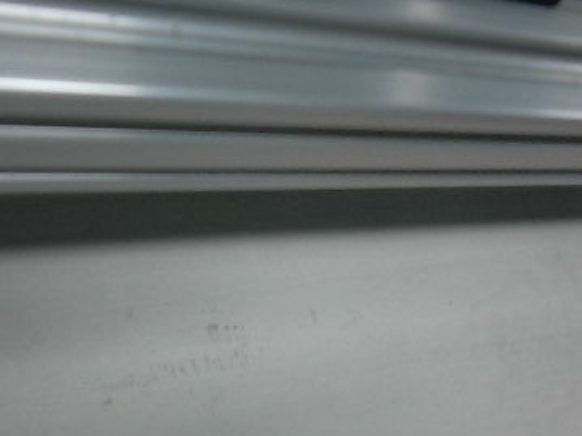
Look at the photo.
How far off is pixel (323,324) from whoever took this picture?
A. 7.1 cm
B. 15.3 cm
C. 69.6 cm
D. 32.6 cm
D. 32.6 cm
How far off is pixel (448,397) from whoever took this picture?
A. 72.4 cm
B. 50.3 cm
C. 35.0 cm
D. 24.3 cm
C. 35.0 cm
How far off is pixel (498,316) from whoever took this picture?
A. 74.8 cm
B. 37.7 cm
B. 37.7 cm
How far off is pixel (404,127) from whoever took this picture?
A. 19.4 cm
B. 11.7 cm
B. 11.7 cm
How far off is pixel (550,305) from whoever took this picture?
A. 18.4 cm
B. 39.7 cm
B. 39.7 cm
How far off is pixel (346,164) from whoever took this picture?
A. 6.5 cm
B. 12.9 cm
B. 12.9 cm
